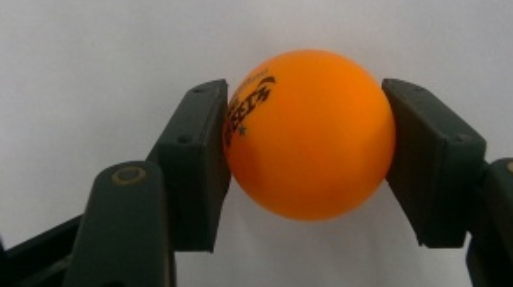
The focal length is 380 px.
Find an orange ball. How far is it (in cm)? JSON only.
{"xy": [310, 119], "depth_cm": 7.8}
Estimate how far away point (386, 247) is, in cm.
11.7
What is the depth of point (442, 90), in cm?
11.6
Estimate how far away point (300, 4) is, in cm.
11.9
